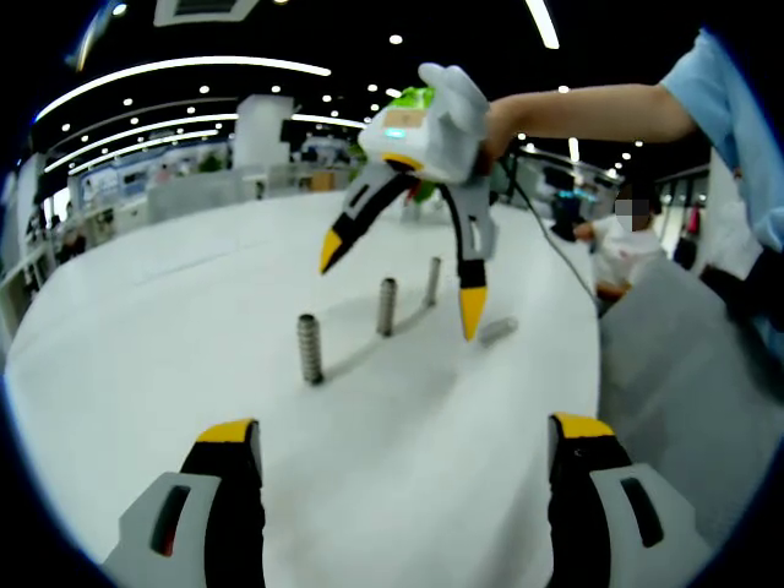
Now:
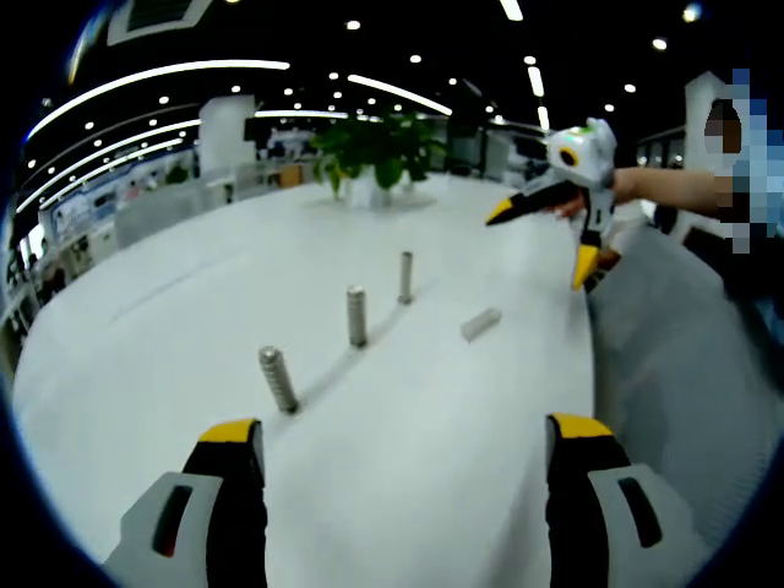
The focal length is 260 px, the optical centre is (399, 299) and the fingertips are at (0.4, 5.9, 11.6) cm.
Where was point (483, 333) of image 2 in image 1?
[500, 339]
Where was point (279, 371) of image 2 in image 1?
[315, 338]
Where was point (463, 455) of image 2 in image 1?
[473, 443]
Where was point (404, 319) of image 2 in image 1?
[428, 319]
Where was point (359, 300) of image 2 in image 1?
[392, 290]
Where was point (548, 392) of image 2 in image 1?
[555, 396]
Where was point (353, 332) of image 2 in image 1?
[381, 321]
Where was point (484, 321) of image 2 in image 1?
[502, 328]
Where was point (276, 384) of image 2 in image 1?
[307, 351]
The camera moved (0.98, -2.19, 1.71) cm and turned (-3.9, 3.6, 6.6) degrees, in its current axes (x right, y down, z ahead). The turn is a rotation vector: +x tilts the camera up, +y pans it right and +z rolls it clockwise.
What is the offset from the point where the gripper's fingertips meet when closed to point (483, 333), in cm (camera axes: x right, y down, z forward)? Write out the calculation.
Same point in image 1: (500, 339)
Lens distortion: small
With the camera's turn undone = (500, 339) rotated by (3.9, -3.6, -6.6) degrees = (484, 310)
Parallax in y = 310 - 333 = -23 px
Pixels from centre = 310 - 299 = 11 px
Depth = (focal length × move down - pixels from centre × move ahead) / parallax = (260 × (-2.19) - 11 × 1.71) / (-23) = (-569.4 - 18.81) / (-23) = -588.21 / (-23) = 25.6 cm
Right of the camera ≈ 8.6 cm
Down from the camera ≈ 3.5 cm
Offset = (right, down, depth) - fingertips = (8.6, 3.5, 25.6) - (0.4, 5.9, 11.6) = (8.2, -2.4, 14.0) cm
Between the fingers? no
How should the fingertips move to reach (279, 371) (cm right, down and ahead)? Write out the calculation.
Same point in image 1: (315, 338)
Lens distortion: too large to triangulate
Estimated depth ≈ 14.3 cm
Right of the camera ≈ -7.3 cm
Down from the camera ≈ 4.4 cm
Offset = (right, down, depth) - fingertips = (-7.3, 4.4, 14.3) - (0.4, 5.9, 11.6) = (-7.7, -1.5, 2.7) cm
Between the fingers? no
